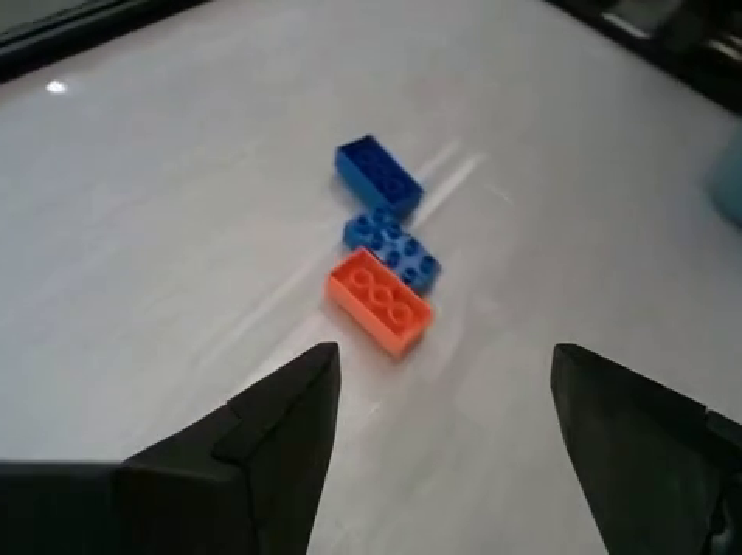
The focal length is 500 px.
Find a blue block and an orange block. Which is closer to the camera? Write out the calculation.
Blue block: pixel (377, 180), depth ≈ 35.8 cm
Orange block: pixel (365, 286), depth ≈ 30.7 cm
Compare the depths: 30.7 < 35.8
Closer: orange block
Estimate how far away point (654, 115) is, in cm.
51.9
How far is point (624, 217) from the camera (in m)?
0.43
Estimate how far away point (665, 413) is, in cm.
7.2
